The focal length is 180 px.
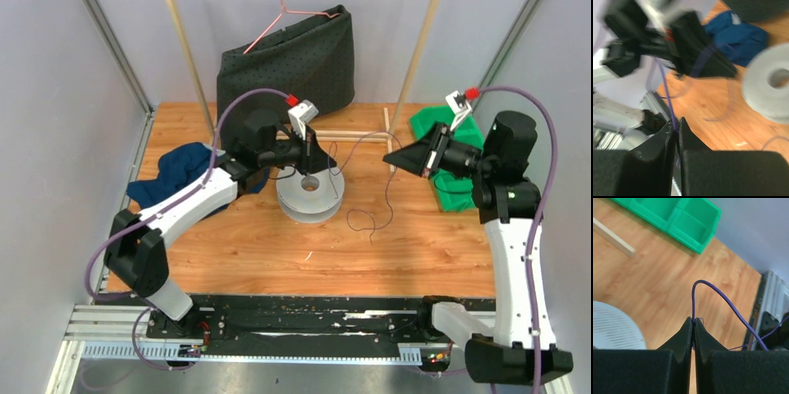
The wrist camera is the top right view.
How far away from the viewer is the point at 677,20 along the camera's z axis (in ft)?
0.832

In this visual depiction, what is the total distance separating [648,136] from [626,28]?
0.630 m

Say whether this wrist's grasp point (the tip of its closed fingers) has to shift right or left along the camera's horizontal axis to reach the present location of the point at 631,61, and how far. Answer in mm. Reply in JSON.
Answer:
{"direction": "left", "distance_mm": 105}

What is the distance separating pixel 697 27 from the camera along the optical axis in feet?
0.882

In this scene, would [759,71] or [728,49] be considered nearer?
[759,71]

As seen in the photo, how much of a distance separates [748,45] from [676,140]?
0.553m

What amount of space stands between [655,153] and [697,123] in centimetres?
59.3

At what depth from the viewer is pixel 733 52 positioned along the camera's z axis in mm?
625

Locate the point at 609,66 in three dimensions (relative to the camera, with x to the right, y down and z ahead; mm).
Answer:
(-167, -65, 354)

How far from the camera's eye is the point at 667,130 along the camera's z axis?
106mm

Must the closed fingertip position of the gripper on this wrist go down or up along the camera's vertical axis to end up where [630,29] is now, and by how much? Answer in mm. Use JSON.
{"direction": "up", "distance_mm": 133}

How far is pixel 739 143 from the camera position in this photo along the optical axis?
521 millimetres

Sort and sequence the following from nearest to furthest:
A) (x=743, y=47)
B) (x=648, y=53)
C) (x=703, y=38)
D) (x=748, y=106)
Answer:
(x=703, y=38) → (x=648, y=53) → (x=748, y=106) → (x=743, y=47)

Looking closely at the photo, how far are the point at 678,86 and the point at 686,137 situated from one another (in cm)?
73.2

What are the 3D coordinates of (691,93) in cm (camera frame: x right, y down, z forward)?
(0.0, -1.6, 74.2)

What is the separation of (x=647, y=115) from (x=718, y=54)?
47.6 cm

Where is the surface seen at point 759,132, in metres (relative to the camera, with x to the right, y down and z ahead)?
(0.189, 0.096, 0.495)

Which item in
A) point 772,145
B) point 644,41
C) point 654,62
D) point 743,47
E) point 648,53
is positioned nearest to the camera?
point 644,41

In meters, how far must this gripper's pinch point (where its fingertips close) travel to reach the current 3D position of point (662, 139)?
0.058

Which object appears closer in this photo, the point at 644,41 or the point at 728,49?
the point at 644,41

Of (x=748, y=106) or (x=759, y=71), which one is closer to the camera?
(x=759, y=71)

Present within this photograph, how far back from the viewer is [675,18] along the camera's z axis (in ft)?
0.836

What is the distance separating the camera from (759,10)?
54.1 cm

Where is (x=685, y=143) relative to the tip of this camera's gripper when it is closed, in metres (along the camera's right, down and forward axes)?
(0.009, 0.004, -0.063)

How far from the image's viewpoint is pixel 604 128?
37.51 inches

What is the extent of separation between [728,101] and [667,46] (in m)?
0.379

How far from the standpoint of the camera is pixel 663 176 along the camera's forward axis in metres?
0.055
